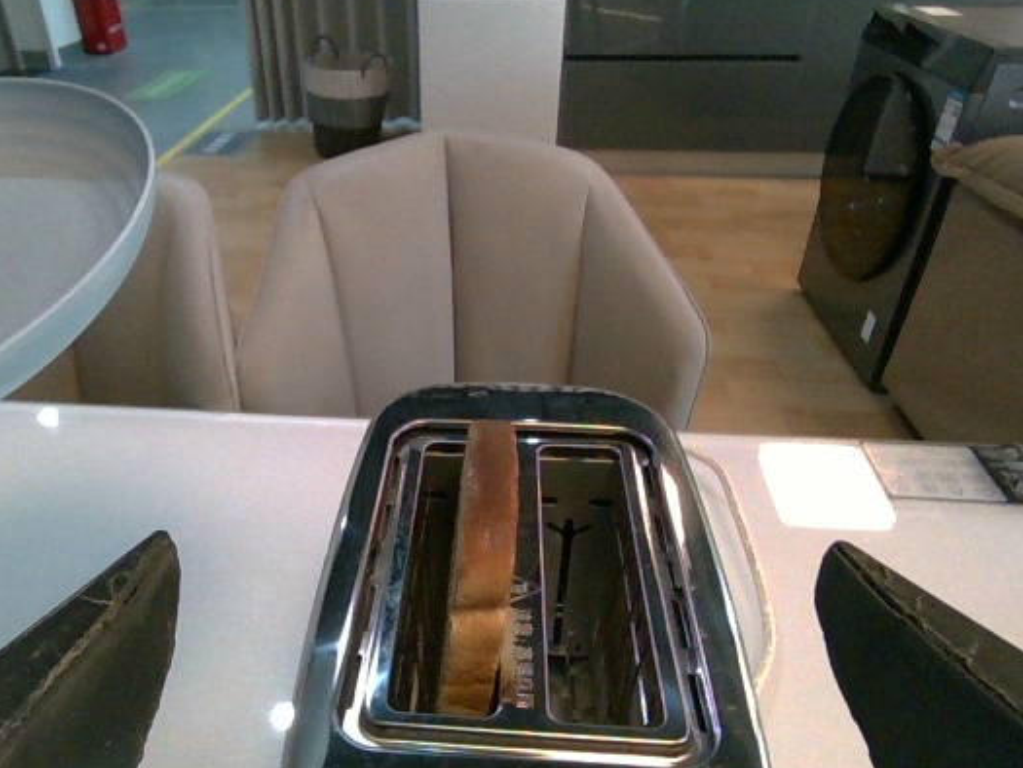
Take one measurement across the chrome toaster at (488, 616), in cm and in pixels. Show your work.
Real size ≈ 15.4 cm
Edge pixels: (312, 616), (735, 616)
Size in the image = 735 - 312 = 423 px
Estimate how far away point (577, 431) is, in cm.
37.3
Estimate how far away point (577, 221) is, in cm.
86.4
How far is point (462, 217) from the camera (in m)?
0.87
